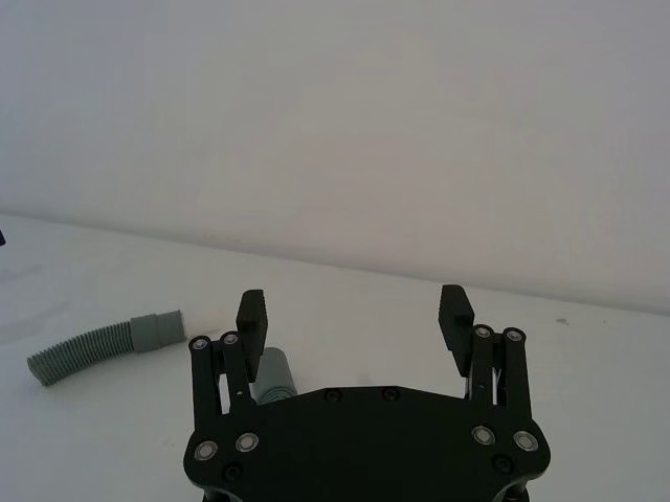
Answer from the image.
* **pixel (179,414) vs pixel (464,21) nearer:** pixel (179,414)
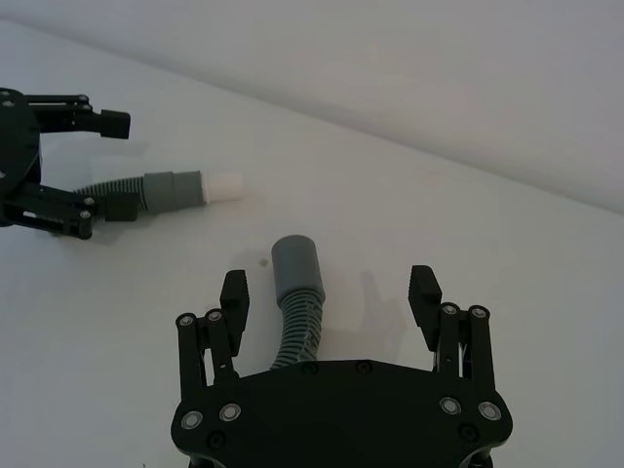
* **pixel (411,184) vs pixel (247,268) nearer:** pixel (247,268)
